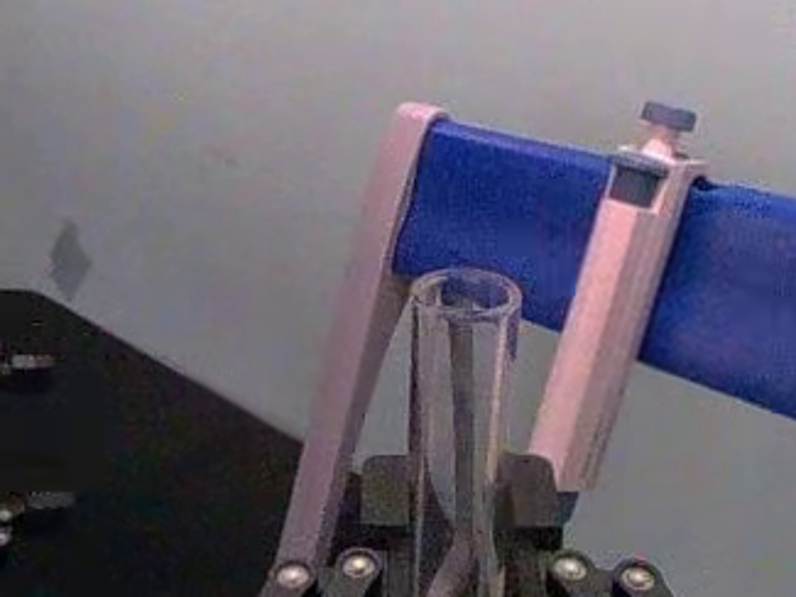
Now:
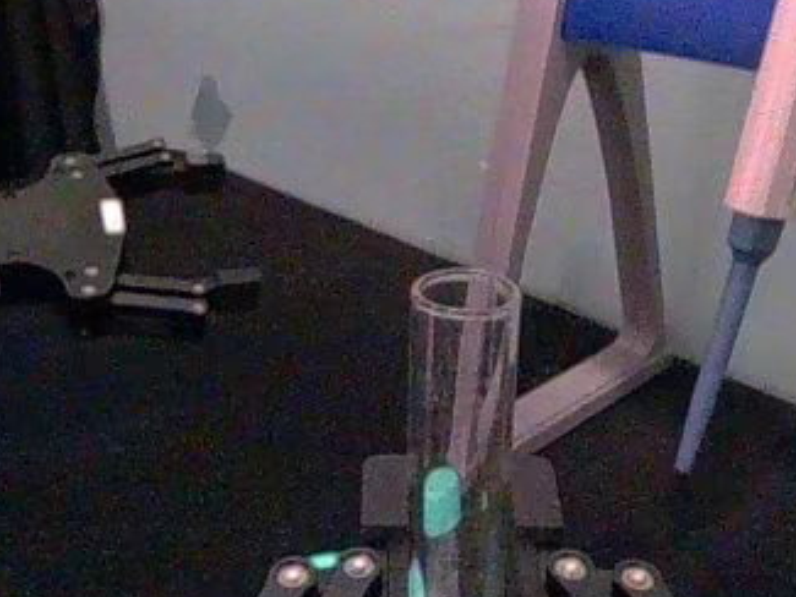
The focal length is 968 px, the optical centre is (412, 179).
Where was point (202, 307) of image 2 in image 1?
[5, 536]
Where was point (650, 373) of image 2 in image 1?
hidden
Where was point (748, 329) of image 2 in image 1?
[574, 537]
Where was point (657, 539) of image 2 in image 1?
out of view
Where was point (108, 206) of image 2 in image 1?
out of view
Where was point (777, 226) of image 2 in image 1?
[572, 495]
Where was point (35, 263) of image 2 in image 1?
out of view
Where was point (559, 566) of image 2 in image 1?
on the gripper
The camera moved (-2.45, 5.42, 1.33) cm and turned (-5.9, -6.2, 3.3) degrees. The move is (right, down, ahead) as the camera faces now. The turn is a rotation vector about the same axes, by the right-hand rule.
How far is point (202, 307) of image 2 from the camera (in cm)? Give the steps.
Same point in image 1: (5, 536)
Lens distortion: small
Corrected for the turn = (5, 536) rotated by (5.9, 6.2, -3.3) degrees = (151, 434)
Parallax in y = 434 - 307 = 127 px
Pixels from centre = 434 - 179 = 255 px
Depth = (focal length * move down - pixels from centre * move ahead) / parallax = (968 * 5.42 - 255 * 1.33) / 127 = (5246.56 - 339.15) / 127 = 4907.41 / 127 = 38.6 cm
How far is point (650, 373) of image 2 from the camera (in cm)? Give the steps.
Same point in image 1: hidden, so can't triangulate
Depth by eye ≈ 52.6 cm
